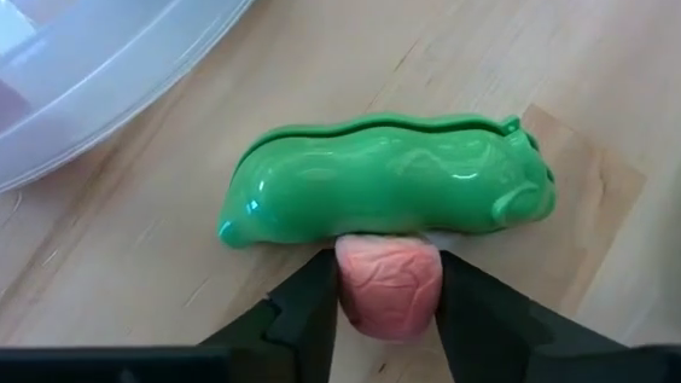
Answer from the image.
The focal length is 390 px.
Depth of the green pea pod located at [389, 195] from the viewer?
9.2 centimetres
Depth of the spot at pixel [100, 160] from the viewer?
12.6 centimetres
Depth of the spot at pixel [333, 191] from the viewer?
9.3 centimetres
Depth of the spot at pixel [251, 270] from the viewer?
12.5 centimetres
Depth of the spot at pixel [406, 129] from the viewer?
9.5 centimetres
